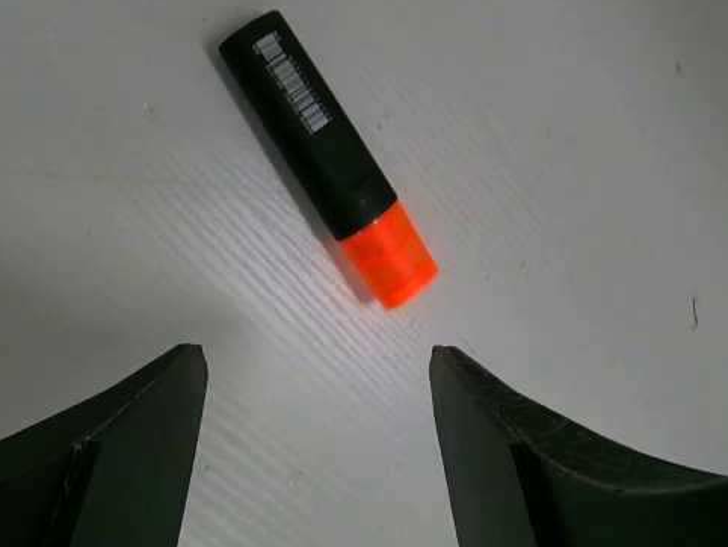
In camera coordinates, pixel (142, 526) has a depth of 100mm.
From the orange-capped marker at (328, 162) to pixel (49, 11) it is 90mm.
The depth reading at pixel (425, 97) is 227mm.
